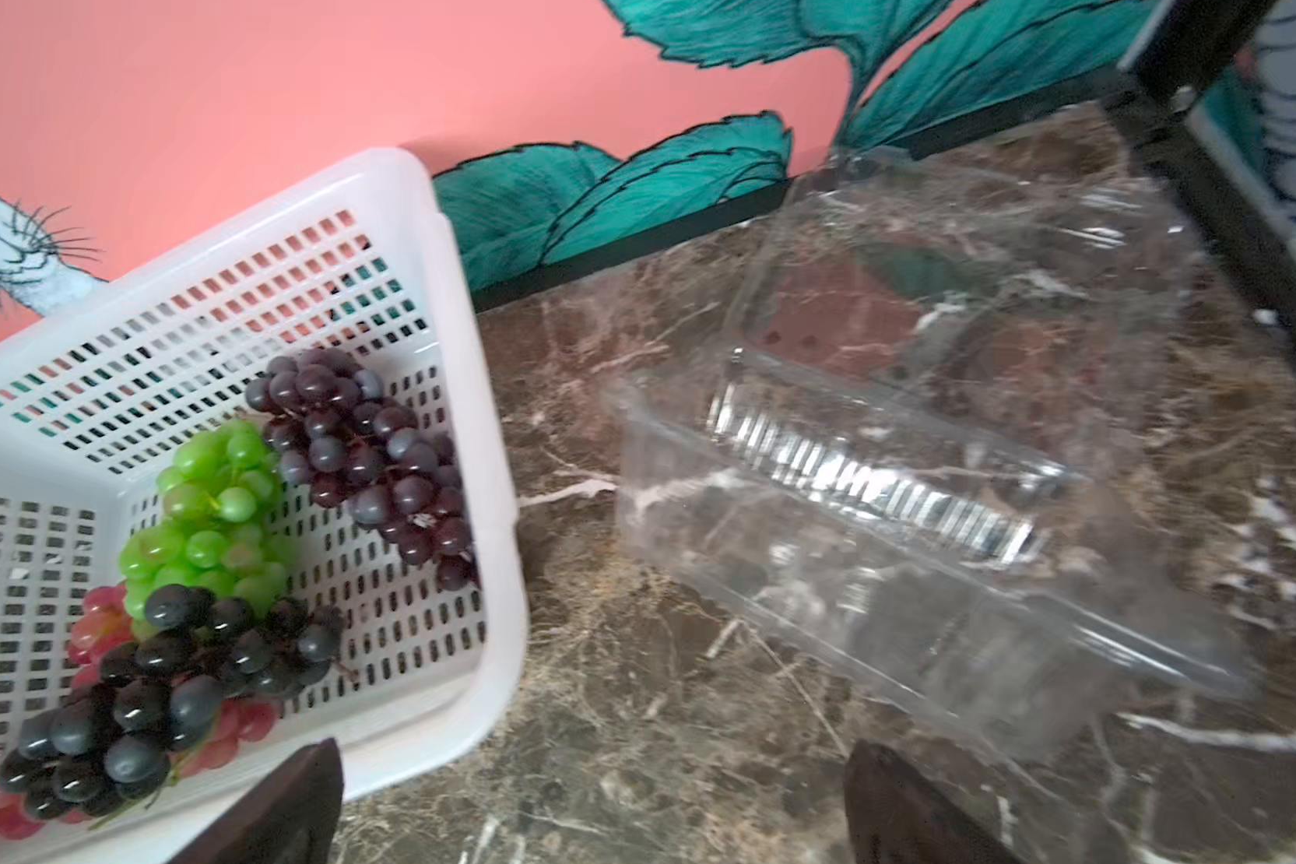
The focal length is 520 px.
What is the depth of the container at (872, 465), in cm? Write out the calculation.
Actual span: about 29.3 cm
Edges: (870, 156), (954, 735)
Span in the image = sqrt((954 - 870)^2 + (735 - 156)^2) = 585 px
Distance from the camera = focal length * actual span / span in the image = 520 * 29.3 / 585 = 26.0 cm
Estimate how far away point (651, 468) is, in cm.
28.6
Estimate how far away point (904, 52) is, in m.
0.289
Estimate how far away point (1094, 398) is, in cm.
23.9
